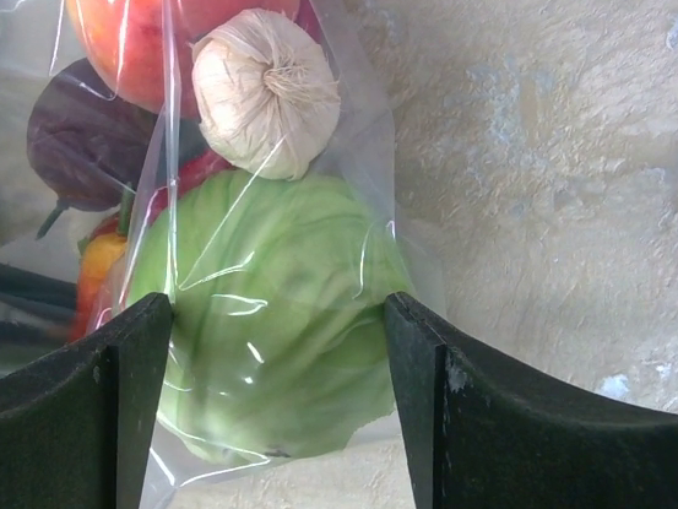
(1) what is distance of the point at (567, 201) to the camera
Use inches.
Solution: 7.2
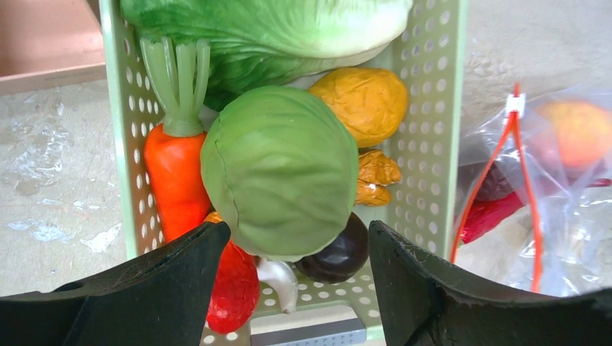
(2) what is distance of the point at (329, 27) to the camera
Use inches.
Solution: 7.2
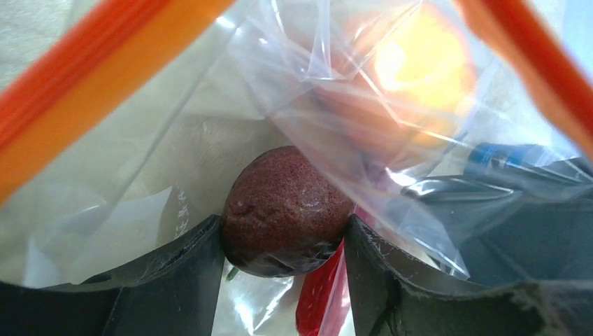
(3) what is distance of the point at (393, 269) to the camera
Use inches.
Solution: 3.1
